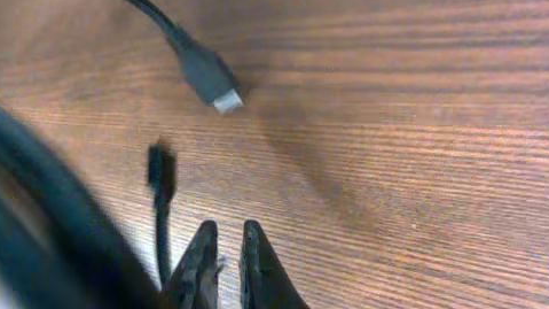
Prompt: In the photo, does the smaller plug at x=162, y=168 need to be moved right or left to come in line with the stationary gripper?
Response: Right.

Prompt: Looking at this image, would you say the flat plug at x=209, y=83 sits within 9 in of the gripper's fingertips in a direct line?
Response: Yes.

Prompt: To drag the smaller plug at x=162, y=168 across to the flat plug at x=209, y=83, does it go up or down in the image?
Response: Up.

